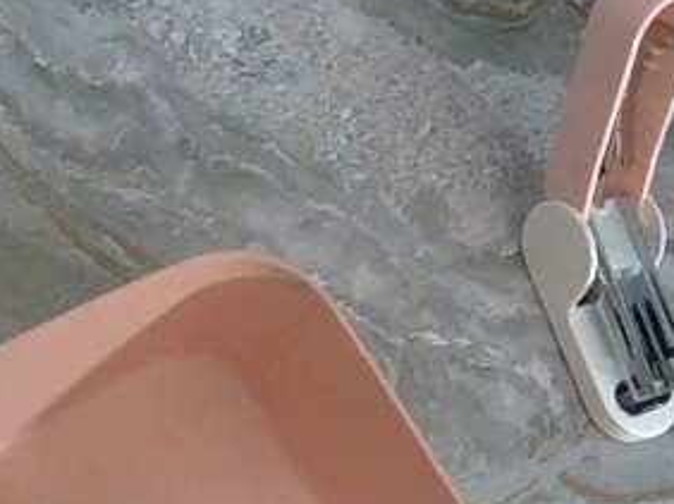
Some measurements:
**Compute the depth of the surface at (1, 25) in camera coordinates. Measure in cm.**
22.1 centimetres

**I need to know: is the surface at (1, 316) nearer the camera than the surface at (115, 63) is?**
yes

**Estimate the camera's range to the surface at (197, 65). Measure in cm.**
23.7 centimetres

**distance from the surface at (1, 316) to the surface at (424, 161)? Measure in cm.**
11.5 centimetres

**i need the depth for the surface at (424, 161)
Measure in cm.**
25.2 centimetres

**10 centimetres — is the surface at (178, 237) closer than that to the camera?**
no

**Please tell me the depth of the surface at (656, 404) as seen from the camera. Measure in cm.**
24.1 centimetres

